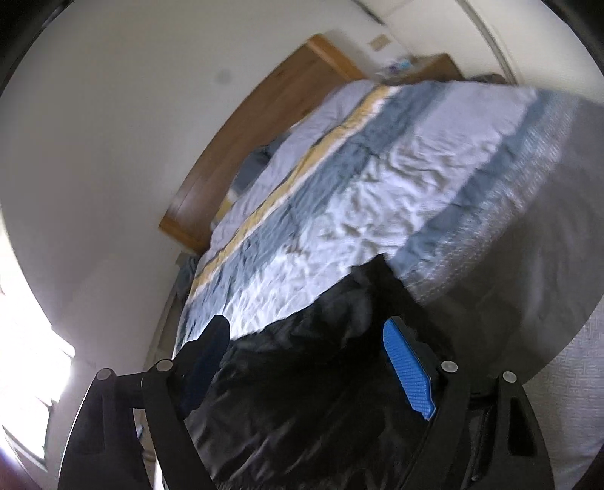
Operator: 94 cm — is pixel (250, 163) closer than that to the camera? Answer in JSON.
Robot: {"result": false}
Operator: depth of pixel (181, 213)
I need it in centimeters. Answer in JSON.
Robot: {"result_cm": 156.7}
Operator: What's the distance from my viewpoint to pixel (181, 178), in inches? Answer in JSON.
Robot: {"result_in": 57.9}
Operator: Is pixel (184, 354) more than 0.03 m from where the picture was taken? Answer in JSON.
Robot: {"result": true}
